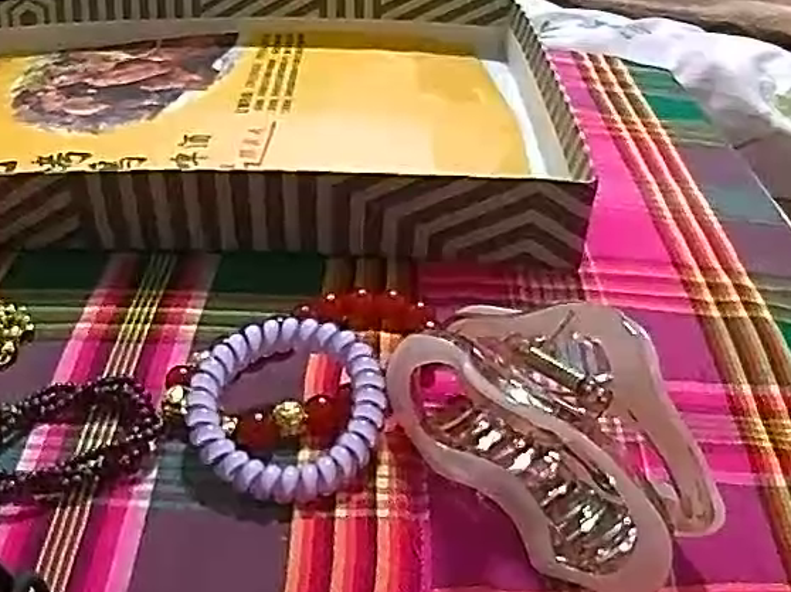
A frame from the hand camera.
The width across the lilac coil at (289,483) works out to 0.051 meters.
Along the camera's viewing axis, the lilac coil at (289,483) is 0.215 meters out.
